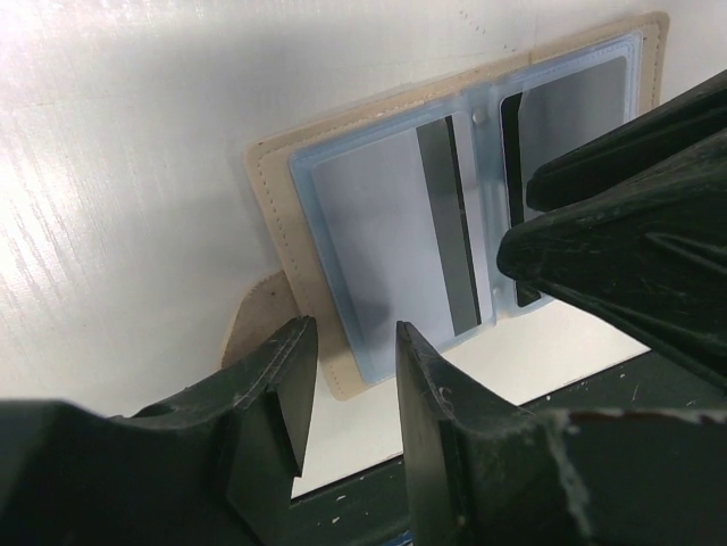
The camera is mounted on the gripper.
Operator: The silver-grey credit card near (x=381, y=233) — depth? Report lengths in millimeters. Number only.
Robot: 151
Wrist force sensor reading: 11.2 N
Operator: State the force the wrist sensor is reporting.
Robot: The wrist sensor is reporting a force of 11.2 N.
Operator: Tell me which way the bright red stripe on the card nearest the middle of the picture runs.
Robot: The stripe on that card is not bright red but dark grey and black, and it runs along the card's right side, from top to bottom.
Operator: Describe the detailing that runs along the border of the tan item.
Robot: A line of small stitches runs along its border.
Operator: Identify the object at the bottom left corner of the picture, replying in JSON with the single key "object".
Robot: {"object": "dark gripper finger"}
